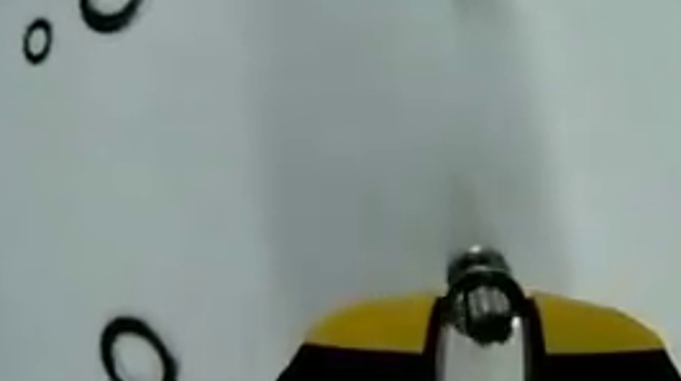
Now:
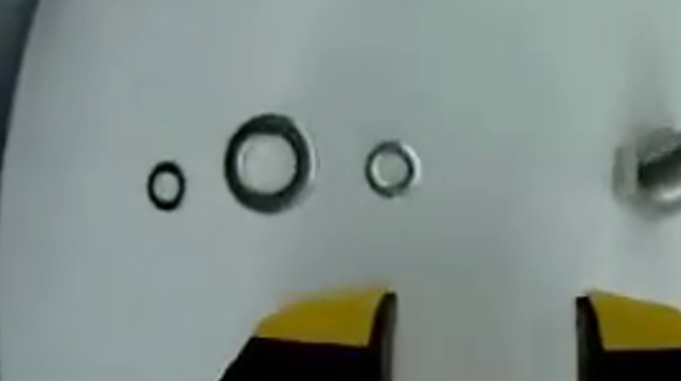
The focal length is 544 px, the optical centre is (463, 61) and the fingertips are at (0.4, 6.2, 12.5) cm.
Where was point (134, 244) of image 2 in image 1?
[20, 107]
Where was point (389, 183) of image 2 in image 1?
out of view
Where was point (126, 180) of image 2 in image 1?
[8, 49]
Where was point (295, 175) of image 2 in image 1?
out of view
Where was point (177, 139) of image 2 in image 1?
out of view
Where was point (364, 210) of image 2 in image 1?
[197, 1]
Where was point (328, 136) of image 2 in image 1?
out of view
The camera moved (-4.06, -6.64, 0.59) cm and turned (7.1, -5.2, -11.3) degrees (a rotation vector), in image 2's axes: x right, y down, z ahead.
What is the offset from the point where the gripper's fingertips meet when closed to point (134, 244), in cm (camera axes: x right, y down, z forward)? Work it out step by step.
Same point in image 1: (20, 107)
Lens distortion: too large to triangulate
Depth ≈ 17.5 cm
Right of the camera ≈ -12.8 cm
Down from the camera ≈ 7.1 cm
Offset = (right, down, depth) − fingertips = (-12.8, 7.1, 17.5) − (0.4, 6.2, 12.5) = (-13.2, 0.9, 5.0) cm
Between the fingers? no
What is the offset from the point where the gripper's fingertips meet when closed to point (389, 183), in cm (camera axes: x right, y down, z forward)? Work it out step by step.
Same point in image 1: out of view, so can't triangulate
Depth ≈ 18.4 cm
Right of the camera = (x − centre x) × depth / focal length = (389 − 463) × 18.4 / 544 = -2.5 cm
Down from the camera = (y − centre y) × depth / focal length = (183 − 61) × 18.4 / 544 = 4.1 cm
Offset = (right, down, depth) − fingertips = (-2.5, 4.1, 18.4) − (0.4, 6.2, 12.5) = (-2.9, -2.1, 5.9) cm
Between the fingers? no
